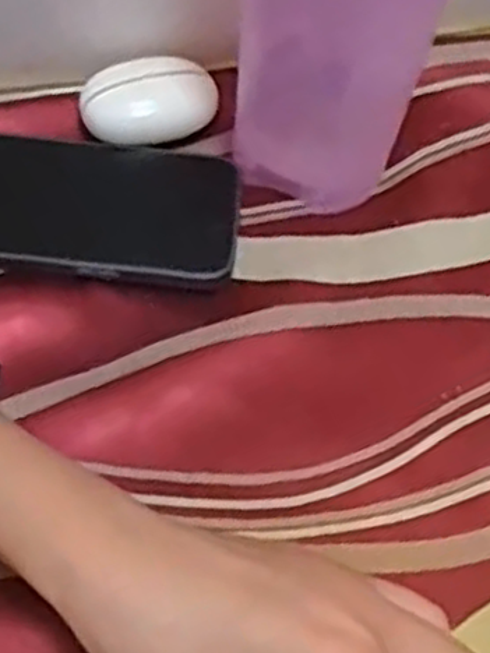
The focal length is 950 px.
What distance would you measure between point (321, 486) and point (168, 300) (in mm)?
100

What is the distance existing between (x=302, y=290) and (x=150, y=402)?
87mm

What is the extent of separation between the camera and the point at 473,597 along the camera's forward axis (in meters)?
0.343

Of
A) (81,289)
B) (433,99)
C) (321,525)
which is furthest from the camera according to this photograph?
(433,99)

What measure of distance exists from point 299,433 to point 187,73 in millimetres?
179

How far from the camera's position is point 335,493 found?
1.181 feet

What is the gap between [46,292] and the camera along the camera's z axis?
38.9cm

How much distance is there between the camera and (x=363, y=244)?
42.9 centimetres

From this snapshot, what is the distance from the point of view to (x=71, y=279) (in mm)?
393

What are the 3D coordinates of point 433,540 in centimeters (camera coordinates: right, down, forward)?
(6.9, 7.9, 35.4)

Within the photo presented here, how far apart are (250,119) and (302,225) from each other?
0.054 m

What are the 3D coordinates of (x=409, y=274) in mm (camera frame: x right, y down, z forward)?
(72, -23, 423)

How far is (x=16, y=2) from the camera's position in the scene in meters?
0.442

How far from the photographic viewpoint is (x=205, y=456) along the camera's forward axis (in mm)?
359

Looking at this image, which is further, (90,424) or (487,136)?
(487,136)

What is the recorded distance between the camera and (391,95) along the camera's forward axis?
0.406m

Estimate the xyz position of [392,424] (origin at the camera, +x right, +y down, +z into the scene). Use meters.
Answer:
(0.058, 0.039, 0.377)

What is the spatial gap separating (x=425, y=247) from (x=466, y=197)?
40 mm

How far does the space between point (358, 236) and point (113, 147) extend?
11.8 centimetres

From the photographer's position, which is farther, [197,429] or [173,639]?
[197,429]

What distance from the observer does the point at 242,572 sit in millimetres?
273

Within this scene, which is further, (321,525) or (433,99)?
(433,99)

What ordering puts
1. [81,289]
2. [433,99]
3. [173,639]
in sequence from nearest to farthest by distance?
[173,639], [81,289], [433,99]
